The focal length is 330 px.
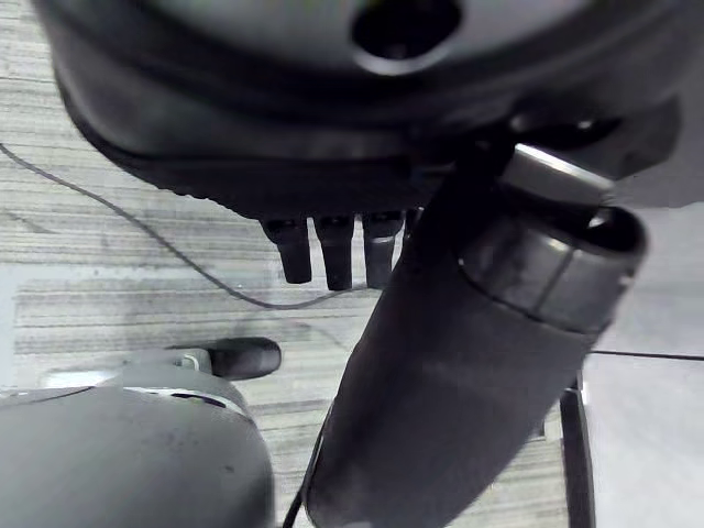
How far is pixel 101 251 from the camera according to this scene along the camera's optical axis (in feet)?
1.859

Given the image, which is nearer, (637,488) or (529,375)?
(529,375)

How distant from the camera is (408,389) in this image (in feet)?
0.232

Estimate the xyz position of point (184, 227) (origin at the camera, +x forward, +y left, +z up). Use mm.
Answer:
(600, 328, 89)

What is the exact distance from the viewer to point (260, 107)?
0.055m

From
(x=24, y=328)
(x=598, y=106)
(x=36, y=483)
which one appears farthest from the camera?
(x=24, y=328)

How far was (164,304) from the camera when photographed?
584 mm

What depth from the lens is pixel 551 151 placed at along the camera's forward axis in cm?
5.2

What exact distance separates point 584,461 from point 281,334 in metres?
0.663

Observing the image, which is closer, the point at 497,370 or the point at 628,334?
the point at 497,370

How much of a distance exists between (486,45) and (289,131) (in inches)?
1.35

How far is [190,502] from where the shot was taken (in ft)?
0.368

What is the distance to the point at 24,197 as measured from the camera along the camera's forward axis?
54.6cm

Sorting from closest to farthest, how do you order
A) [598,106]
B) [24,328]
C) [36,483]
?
1. [598,106]
2. [36,483]
3. [24,328]

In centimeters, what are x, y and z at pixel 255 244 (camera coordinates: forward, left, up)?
(63.1, 21.1, 6.1)

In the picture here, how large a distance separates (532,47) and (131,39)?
5.4 cm

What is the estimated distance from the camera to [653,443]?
0.555 metres

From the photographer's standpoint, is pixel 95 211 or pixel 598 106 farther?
pixel 95 211

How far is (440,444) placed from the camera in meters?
0.074

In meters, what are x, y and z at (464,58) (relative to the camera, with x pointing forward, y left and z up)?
(0.047, -0.014, 0.031)

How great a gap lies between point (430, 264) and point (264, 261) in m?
0.610
